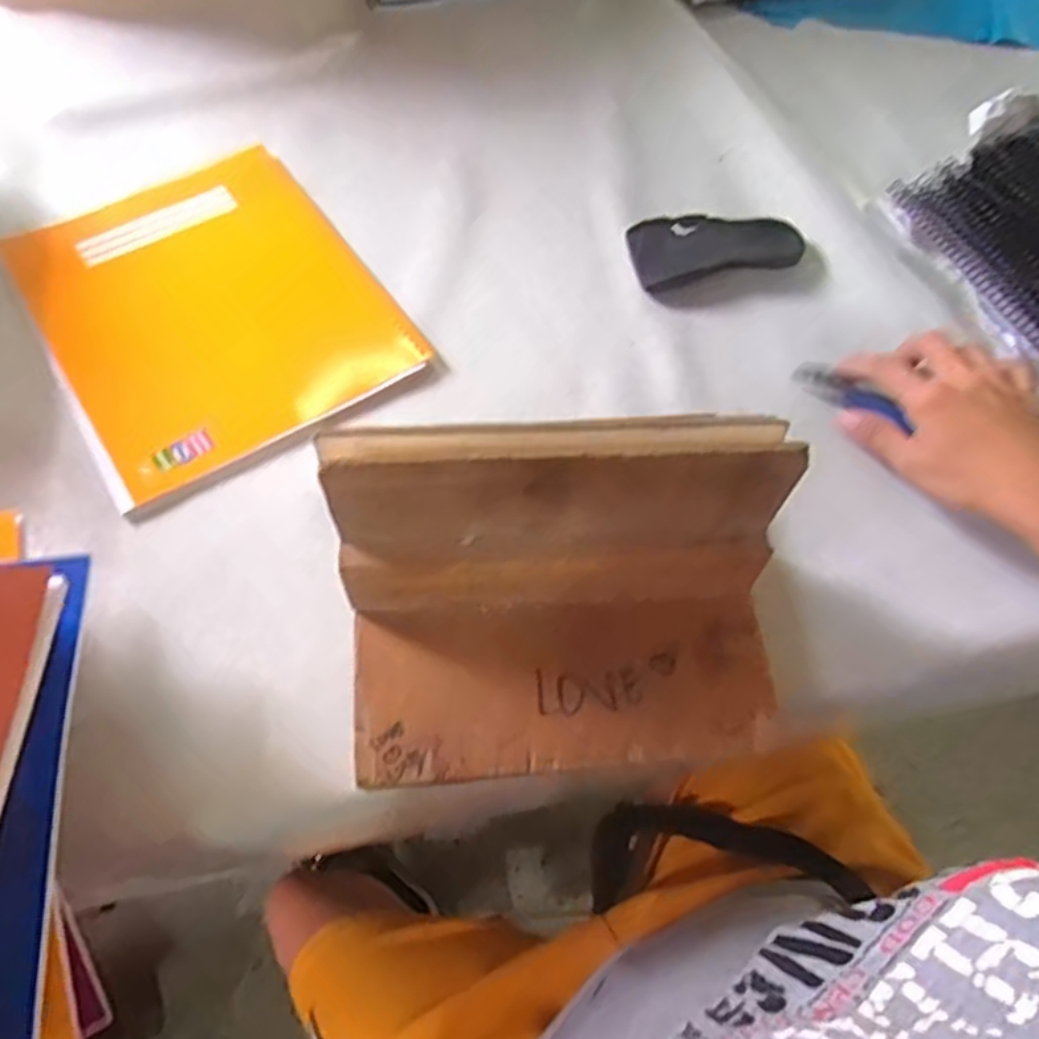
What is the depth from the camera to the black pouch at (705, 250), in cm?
56.8
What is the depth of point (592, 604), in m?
0.31
